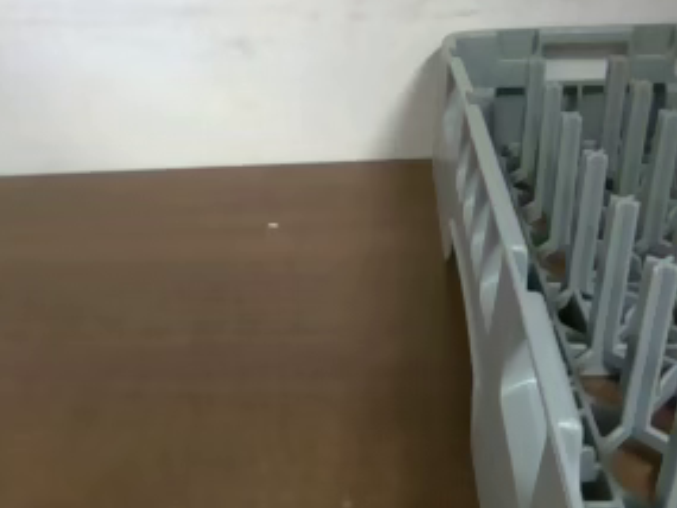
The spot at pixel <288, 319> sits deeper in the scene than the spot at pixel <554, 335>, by 20 centimeters.
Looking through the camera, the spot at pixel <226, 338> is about 42 centimeters away.
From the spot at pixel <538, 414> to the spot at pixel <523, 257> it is 7 centimeters.
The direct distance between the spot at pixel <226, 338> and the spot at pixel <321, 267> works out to 9 centimeters.
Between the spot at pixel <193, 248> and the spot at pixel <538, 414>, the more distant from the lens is the spot at pixel <193, 248>.
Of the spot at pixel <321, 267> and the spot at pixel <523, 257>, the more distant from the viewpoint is the spot at pixel <321, 267>.
